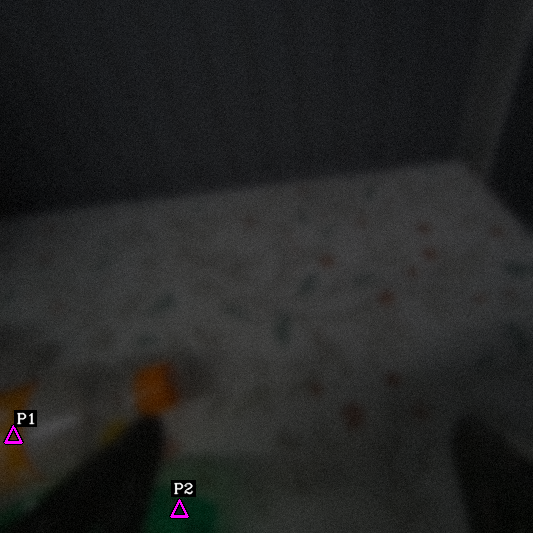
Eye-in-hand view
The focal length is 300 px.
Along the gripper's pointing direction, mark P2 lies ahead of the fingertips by 25mm.
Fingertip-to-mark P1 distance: 204mm.
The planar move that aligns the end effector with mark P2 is 72mm to the left and 96mm down.
